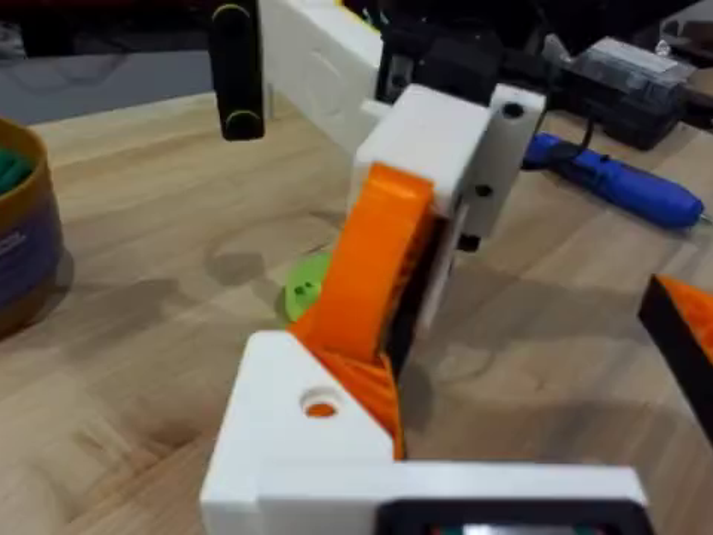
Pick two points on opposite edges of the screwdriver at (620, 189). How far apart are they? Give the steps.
Physical size ≈ 4.3 cm
Opposite edges: (614, 204), (630, 167)
Size in the image = √((630 - 614)² + (204 - 167)²) = 40 px
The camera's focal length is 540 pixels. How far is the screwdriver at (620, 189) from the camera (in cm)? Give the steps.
Distance = focal length × physical size / size in the image = 540 × 4.3 / 40 = 58.0 cm
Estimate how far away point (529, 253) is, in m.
0.514
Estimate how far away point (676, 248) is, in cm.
56.7
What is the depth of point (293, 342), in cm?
12.8
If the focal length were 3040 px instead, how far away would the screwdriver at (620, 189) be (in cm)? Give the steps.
Distance = focal length × physical size / size in the image = 3040 × 4.3 / 40 = 326.8 cm
